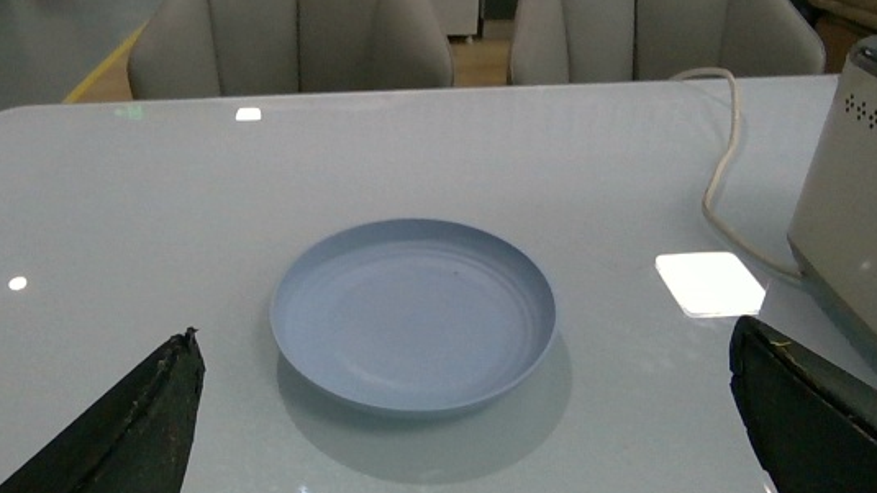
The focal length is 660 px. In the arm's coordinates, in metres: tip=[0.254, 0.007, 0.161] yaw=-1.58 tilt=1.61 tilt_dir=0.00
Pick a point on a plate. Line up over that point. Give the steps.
Plate: at (415, 312)
Where the gripper would land: below the image
Gap right in the image ≈ 0.019 m
Gap up in the image ≈ 0.299 m
Image right, in the arm's axes = (cos(yaw), sin(yaw)) = (cos(-1.58), sin(-1.58)) = (-0.009, -1.000)
Image up, in the arm's axes = (-sin(yaw), cos(yaw)) = (1.000, -0.009)
Move = gap right × image right + gap up × image up = 0.019 × (-0.009, -1.000) + 0.299 × (1.000, -0.009) = (0.299, -0.022) m
Target = tip + move = (0.254, 0.007) + (0.299, -0.022) = (0.553, -0.015) m
Length of the move = √(0.299² + (-0.022)²) = 0.300 m
Lined up already (within 0.02 m)? 0.300 ≥ 0.02, so no
